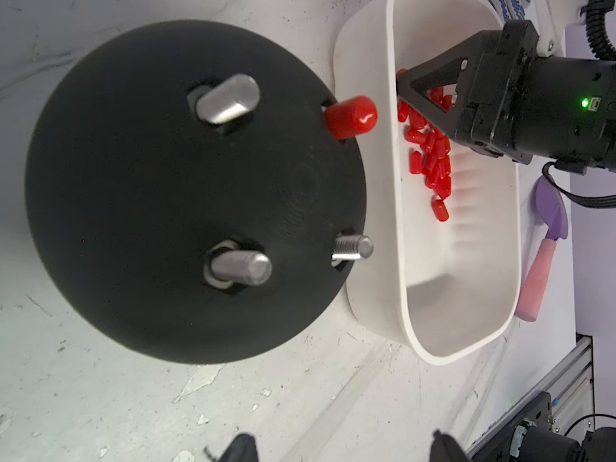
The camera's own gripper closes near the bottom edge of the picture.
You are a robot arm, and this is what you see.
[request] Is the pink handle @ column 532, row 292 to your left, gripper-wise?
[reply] no
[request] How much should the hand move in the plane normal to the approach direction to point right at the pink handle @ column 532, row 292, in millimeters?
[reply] Shift 225 mm right and 173 mm down.
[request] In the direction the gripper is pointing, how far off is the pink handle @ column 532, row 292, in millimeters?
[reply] Looks like 326 mm.
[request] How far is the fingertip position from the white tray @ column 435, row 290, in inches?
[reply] Around 10.5 in, I'd say.
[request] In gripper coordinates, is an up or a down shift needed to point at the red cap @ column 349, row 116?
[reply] Shift up.
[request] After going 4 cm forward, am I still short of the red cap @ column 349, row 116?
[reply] yes
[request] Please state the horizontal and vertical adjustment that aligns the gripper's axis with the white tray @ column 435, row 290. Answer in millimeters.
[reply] Go 79 mm right and 107 mm down.
